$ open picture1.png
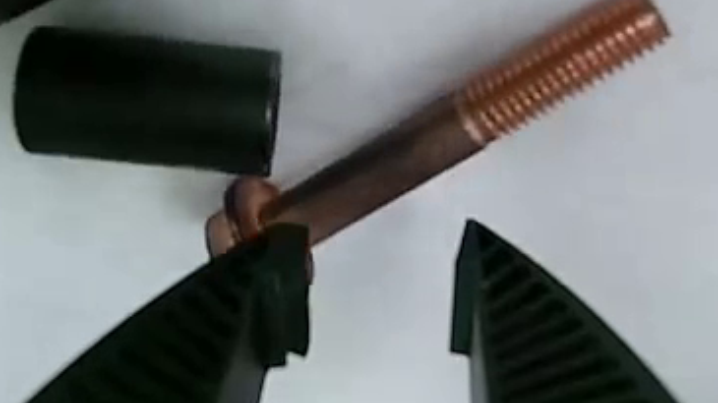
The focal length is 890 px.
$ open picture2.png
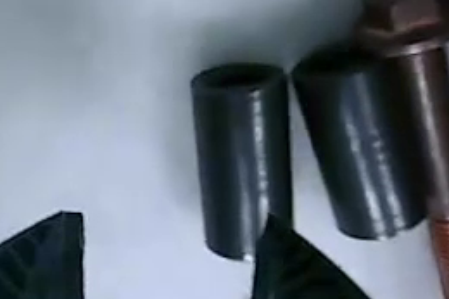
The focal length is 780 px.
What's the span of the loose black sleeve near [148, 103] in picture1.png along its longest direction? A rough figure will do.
4 centimetres

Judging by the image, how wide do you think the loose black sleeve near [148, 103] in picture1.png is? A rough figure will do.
2 centimetres

